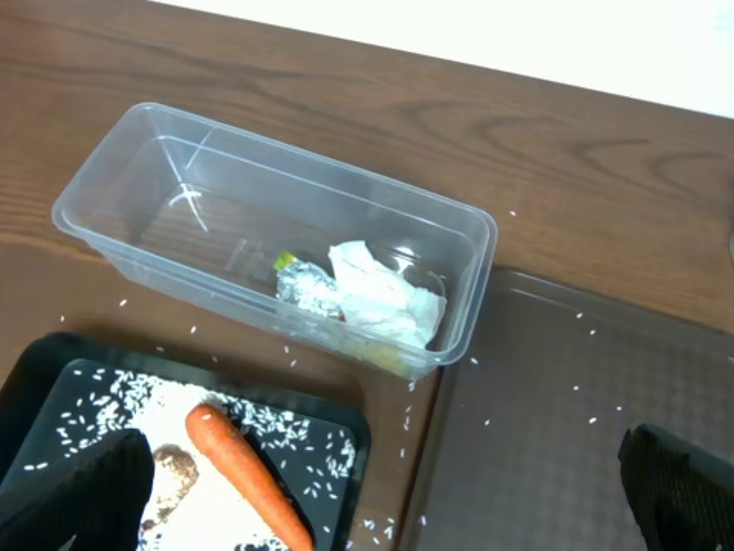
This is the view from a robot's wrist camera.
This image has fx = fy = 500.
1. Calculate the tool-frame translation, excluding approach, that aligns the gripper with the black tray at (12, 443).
28.2 centimeters left and 20.3 centimeters down
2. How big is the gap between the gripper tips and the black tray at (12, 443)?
40.3 centimeters
